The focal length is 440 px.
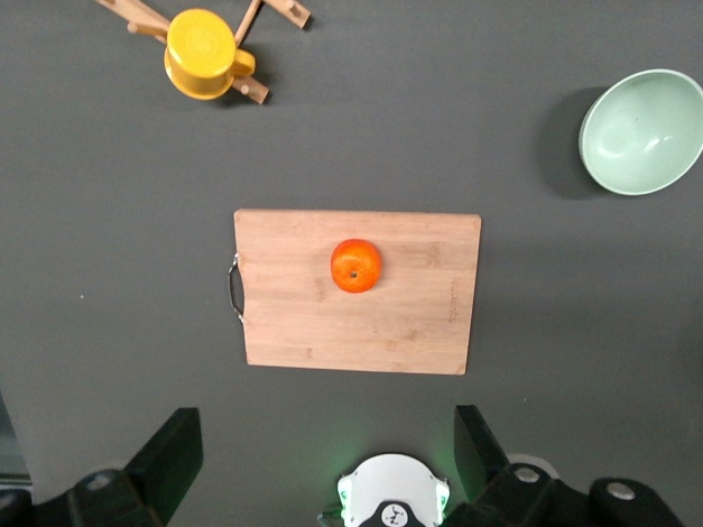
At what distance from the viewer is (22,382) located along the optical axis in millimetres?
723

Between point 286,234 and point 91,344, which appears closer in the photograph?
point 286,234

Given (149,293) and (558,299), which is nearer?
(558,299)

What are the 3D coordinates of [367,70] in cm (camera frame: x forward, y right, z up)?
(53.5, 1.9, 23.7)

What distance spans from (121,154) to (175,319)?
0.247 metres

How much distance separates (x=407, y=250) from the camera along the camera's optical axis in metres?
0.586

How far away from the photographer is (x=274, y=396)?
0.690 meters

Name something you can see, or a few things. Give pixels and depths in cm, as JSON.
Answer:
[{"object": "orange", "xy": [355, 266], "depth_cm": 54.3}, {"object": "wooden cutting board", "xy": [355, 331], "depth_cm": 63.2}]

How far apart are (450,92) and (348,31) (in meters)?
0.143

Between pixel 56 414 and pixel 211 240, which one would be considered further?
pixel 56 414

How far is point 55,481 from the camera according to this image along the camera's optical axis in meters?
0.786

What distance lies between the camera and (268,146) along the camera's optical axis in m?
0.572

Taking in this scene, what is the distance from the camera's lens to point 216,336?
26.22 inches

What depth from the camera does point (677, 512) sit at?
2.281 ft

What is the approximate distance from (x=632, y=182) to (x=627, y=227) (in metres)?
0.075

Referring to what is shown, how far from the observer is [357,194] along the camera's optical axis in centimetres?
58.2

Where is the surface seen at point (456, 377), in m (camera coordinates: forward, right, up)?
(0.653, 0.160, -0.172)

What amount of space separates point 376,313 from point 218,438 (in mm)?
359
